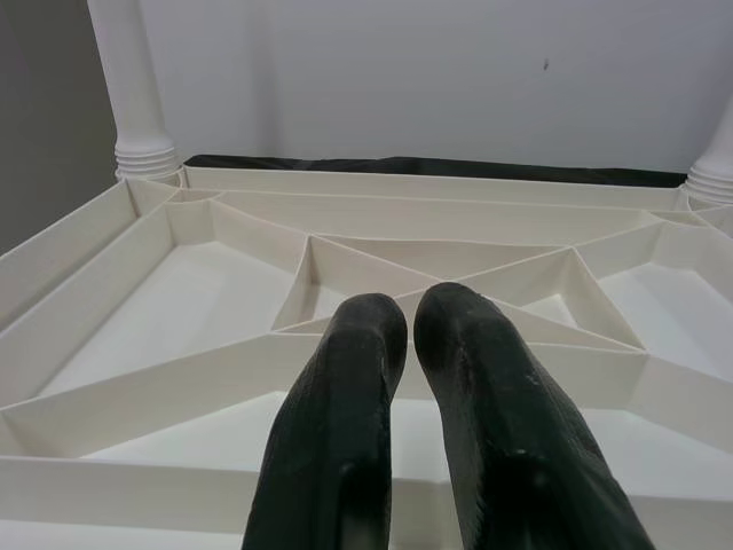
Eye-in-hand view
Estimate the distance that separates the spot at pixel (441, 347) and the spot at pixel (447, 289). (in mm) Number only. 14
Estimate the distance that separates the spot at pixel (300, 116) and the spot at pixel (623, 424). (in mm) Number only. 540
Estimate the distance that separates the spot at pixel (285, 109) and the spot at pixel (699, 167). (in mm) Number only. 473
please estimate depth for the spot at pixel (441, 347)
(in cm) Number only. 8.7
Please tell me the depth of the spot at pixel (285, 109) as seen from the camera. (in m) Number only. 0.622
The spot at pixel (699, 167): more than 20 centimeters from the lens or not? Yep
